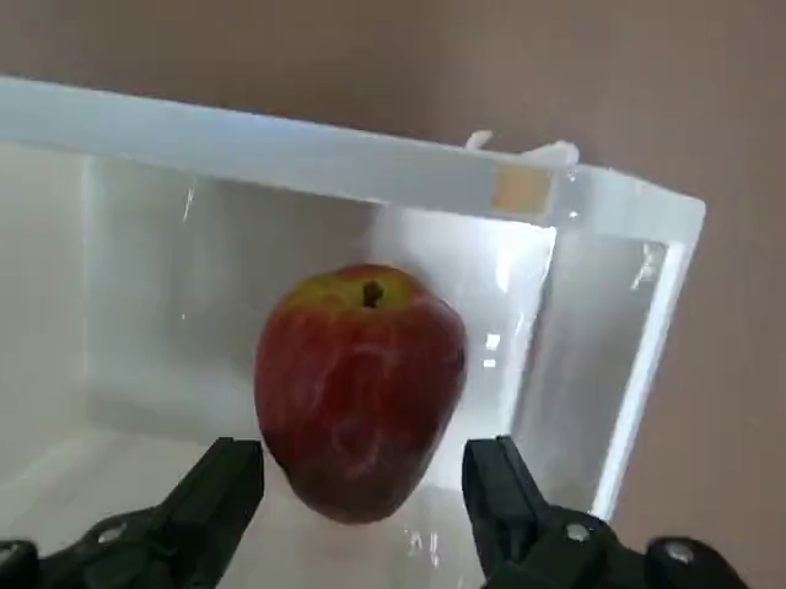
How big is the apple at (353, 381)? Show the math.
Real size ≈ 7.9 cm
Opposite edges: (297, 493), (407, 274)
Apparent size = √((407 − 297)² + (493 − 274)²) = 245 px
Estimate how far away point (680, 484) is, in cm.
21.4
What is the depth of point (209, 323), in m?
0.206
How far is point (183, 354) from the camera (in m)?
0.210
